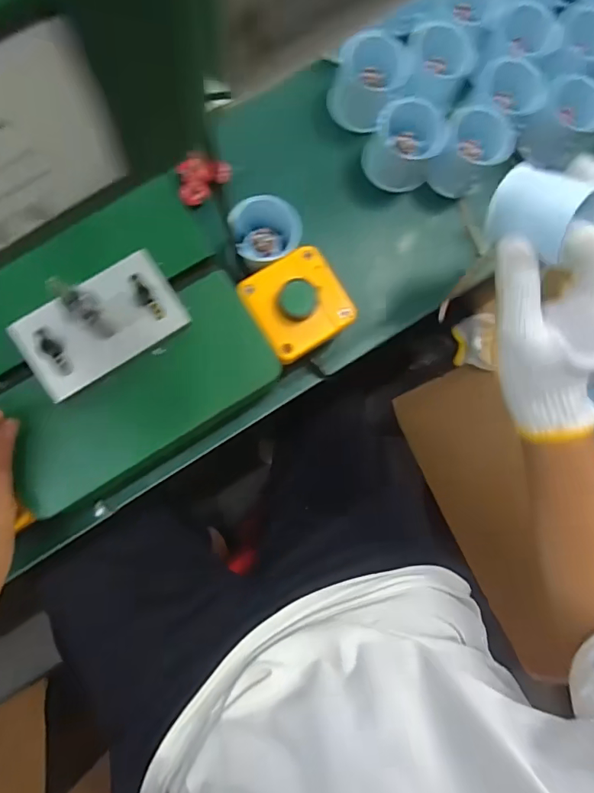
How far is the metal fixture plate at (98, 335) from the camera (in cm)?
31.8
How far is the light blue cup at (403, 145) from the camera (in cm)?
41.0
